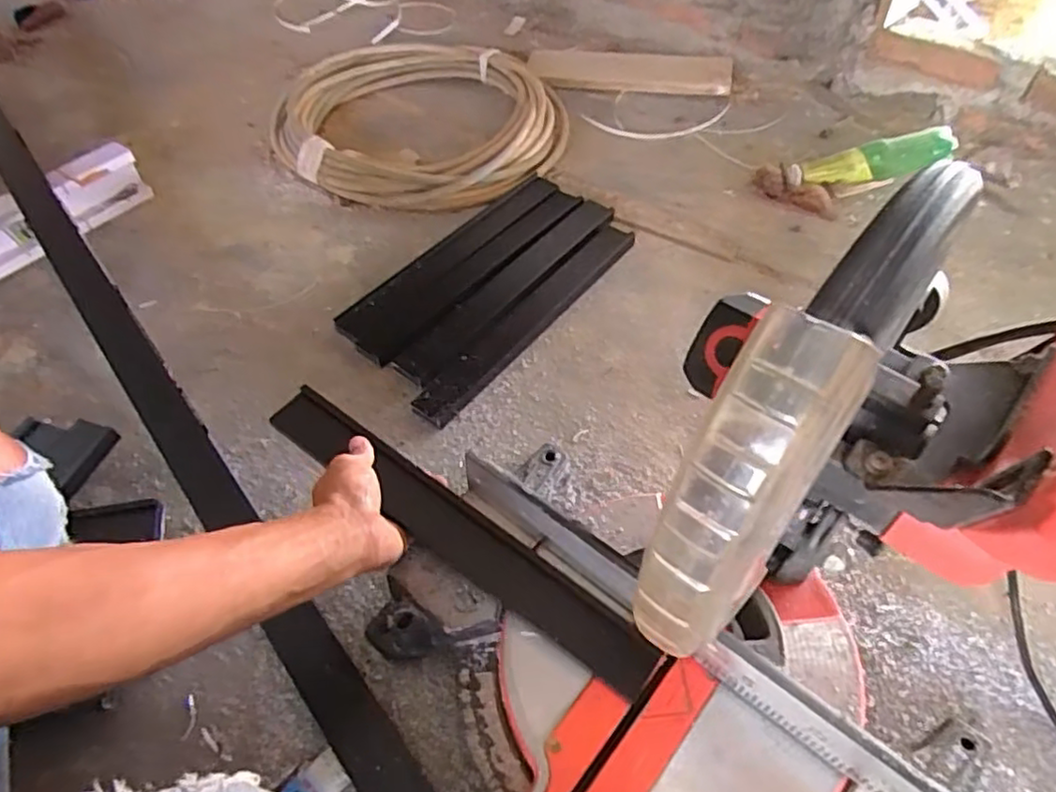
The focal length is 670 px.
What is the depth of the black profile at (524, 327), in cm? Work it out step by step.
Opposite edges: (424, 417), (621, 230)
Real span ≈ 33.8 cm
Apparent span = √((621 − 424)² + (417 − 230)²) = 272 px
Depth = focal length × real span / apparent span = 670 × 33.8 / 272 = 83.3 cm
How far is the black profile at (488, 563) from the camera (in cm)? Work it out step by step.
Opposite edges: (284, 407), (649, 676)
Real span ≈ 37.4 cm
Apparent span = √((649 − 284)² + (676 − 407)²) = 453 px
Depth = focal length × real span / apparent span = 670 × 37.4 / 453 = 55.3 cm
